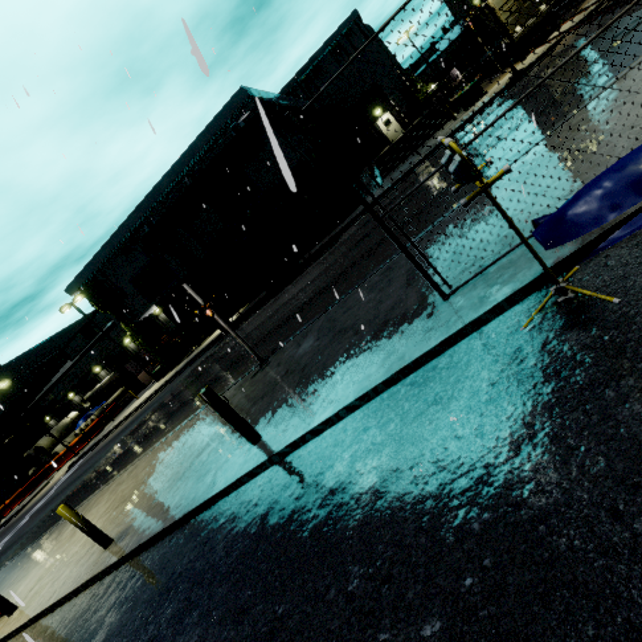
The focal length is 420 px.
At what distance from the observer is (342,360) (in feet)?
22.6

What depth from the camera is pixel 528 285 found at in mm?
4379

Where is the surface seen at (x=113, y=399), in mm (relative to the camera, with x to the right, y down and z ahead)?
(-23375, 8706, 50137)

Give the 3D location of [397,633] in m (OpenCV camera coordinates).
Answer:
(0.49, 1.92, 2.72)

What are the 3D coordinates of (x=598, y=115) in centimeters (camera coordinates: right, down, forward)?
(469, -346, 667)

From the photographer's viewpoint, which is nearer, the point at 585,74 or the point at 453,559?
the point at 453,559

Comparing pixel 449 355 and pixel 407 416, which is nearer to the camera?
pixel 407 416

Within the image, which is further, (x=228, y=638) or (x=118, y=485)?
(x=118, y=485)

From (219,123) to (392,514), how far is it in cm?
2904

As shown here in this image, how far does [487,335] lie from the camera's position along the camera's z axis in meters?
4.47

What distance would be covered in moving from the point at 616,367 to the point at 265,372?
8199 mm

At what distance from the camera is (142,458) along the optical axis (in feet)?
45.1

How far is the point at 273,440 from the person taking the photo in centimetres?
645

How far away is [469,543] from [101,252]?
35955 millimetres

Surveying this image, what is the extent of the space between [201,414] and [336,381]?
695 centimetres

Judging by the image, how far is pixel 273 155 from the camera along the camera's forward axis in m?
28.9

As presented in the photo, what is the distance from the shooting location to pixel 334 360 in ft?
23.5

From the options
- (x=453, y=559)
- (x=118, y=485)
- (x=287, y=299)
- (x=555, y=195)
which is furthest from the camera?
(x=287, y=299)

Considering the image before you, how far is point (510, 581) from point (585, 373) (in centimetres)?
155

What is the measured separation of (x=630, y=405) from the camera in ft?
8.57

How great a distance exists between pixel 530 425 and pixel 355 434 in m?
2.29

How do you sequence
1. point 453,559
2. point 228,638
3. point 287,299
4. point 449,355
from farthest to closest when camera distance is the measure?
point 287,299, point 449,355, point 228,638, point 453,559

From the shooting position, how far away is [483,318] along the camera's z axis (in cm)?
463
